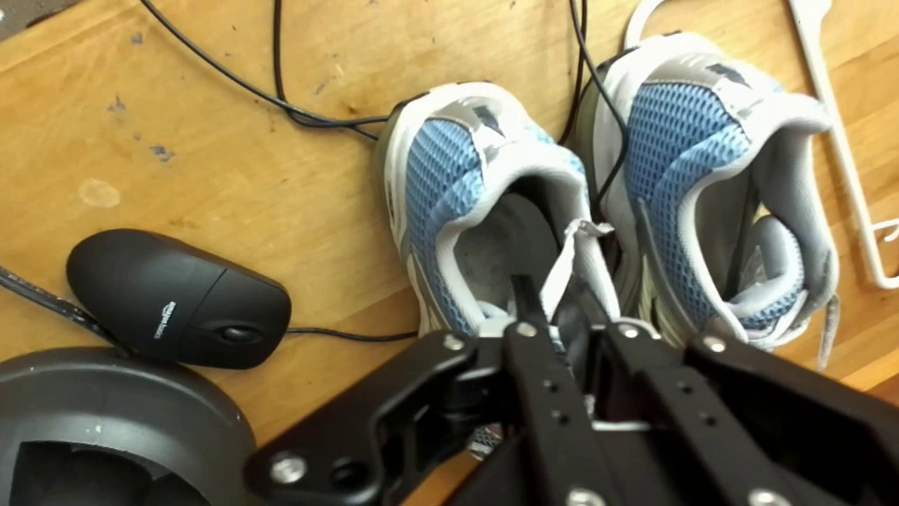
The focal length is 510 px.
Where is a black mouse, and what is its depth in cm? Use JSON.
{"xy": [198, 311], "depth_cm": 25.2}
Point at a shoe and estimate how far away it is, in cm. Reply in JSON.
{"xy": [725, 271], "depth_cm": 30.9}
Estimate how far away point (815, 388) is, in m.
0.104
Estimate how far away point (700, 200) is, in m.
0.274
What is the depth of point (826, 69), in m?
0.312
